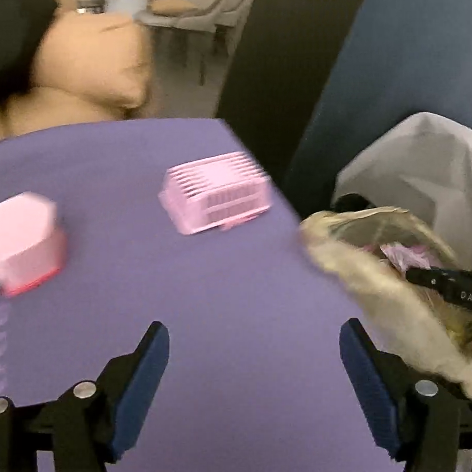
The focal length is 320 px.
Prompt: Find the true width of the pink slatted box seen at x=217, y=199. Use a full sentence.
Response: A gripper closing on the pink slatted box seen at x=217, y=199 needs an opening of about 64 mm.

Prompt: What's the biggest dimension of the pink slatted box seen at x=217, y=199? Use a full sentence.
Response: The longest side of the pink slatted box seen at x=217, y=199 is approximately 93 mm.

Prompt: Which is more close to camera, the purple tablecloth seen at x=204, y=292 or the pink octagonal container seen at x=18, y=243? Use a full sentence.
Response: The nearer to the camera, of the purple tablecloth seen at x=204, y=292 and the pink octagonal container seen at x=18, y=243, is the pink octagonal container.

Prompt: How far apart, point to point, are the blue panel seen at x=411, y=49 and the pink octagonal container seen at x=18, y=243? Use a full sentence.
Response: The estimated distance from the pink octagonal container seen at x=18, y=243 to the blue panel seen at x=411, y=49 is 481 mm.

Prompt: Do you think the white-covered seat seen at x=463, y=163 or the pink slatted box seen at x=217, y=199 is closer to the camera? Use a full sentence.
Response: Of the white-covered seat seen at x=463, y=163 and the pink slatted box seen at x=217, y=199, the lower depth value goes to the pink slatted box.

